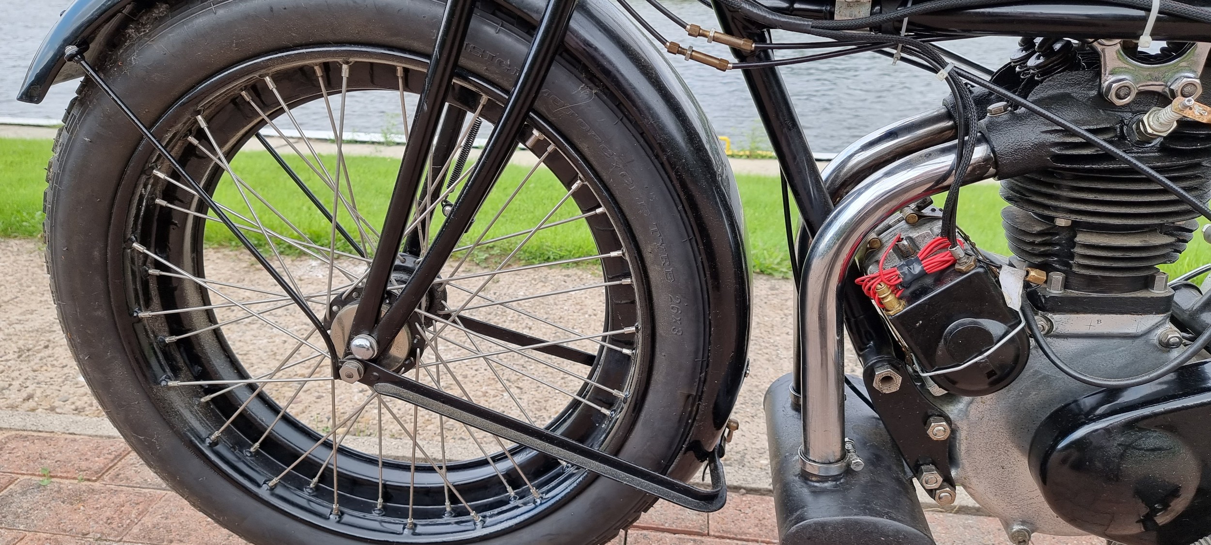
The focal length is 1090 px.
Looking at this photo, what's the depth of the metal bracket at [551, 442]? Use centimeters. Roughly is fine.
98 centimeters.
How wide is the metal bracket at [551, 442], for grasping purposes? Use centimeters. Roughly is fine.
2 centimeters.
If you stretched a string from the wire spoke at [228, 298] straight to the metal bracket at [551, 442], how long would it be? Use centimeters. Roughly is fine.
39 centimeters.
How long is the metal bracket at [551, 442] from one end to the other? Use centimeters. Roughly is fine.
35 centimeters.
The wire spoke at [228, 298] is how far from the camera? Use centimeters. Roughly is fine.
112 centimeters.
